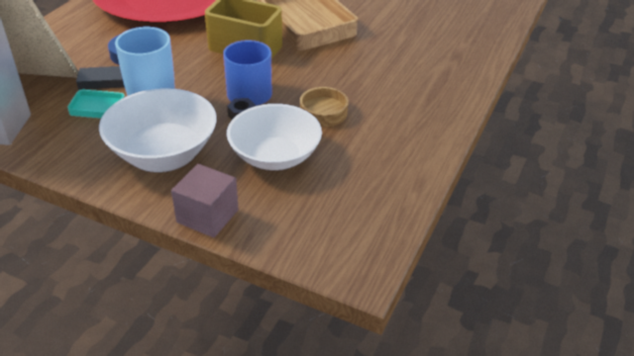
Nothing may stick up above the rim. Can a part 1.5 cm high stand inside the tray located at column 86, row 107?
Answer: No.
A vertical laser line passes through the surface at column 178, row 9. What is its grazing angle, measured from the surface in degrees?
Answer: 87
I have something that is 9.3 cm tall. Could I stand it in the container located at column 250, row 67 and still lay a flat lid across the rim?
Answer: No.
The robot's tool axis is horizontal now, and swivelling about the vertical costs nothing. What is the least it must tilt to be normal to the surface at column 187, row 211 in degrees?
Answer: 0
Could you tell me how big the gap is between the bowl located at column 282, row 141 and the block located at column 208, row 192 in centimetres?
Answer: 4.8
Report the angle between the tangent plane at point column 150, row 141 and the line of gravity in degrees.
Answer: 90
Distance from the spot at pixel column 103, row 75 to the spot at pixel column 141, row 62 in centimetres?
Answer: 12.8
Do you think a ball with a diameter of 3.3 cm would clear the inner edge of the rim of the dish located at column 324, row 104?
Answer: Yes.
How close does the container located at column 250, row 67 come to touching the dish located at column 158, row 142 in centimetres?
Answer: 5.8
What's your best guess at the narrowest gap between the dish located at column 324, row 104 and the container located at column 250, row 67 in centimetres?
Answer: 4.7
